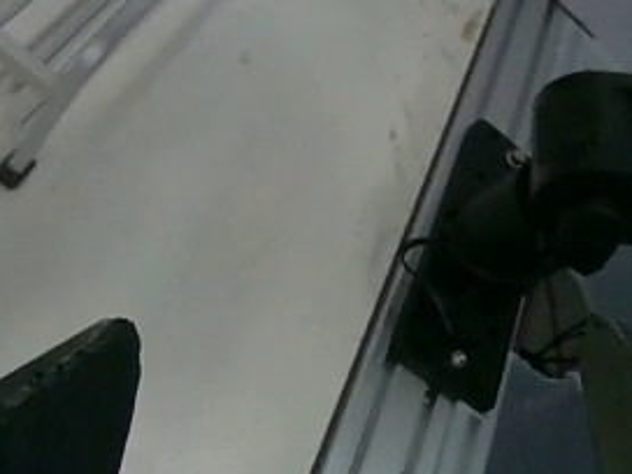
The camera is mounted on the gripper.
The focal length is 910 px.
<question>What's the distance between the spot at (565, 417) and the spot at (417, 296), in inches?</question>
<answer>5.0in</answer>
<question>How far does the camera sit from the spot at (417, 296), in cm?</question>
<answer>50.2cm</answer>
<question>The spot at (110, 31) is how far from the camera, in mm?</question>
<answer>467mm</answer>
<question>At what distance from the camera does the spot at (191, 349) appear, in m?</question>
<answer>0.422m</answer>
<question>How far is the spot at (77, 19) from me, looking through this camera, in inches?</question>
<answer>18.1in</answer>
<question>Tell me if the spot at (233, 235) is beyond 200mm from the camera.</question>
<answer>yes</answer>
